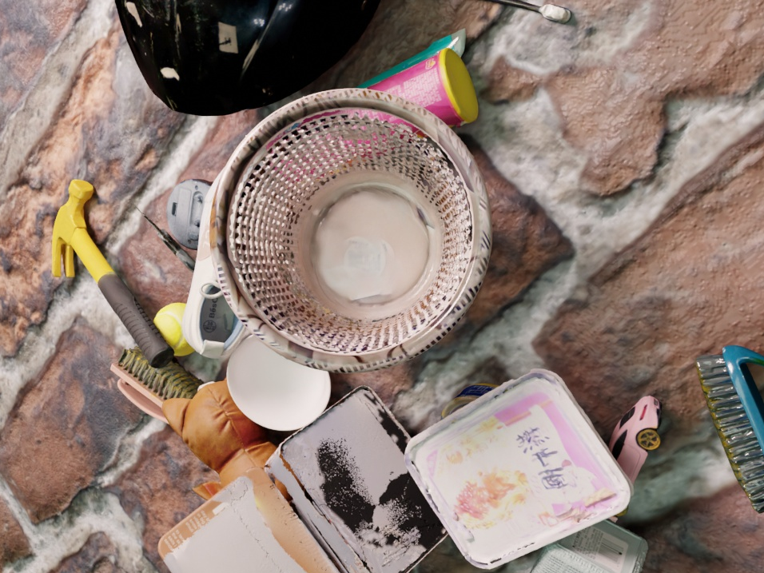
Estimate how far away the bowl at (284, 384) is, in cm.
82.7
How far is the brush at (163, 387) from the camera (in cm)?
93.3
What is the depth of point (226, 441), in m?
0.79
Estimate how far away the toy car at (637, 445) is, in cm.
66.8
